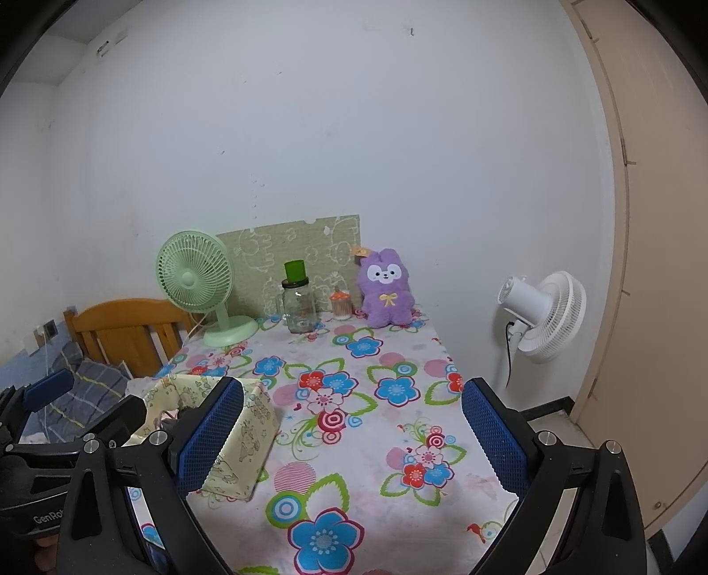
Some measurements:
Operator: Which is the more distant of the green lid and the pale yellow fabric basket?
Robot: The green lid is the more distant one.
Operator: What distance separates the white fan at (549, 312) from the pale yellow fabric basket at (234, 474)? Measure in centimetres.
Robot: Roughly 80.4 cm.
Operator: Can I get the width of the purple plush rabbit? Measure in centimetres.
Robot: It measures about 12.4 cm.
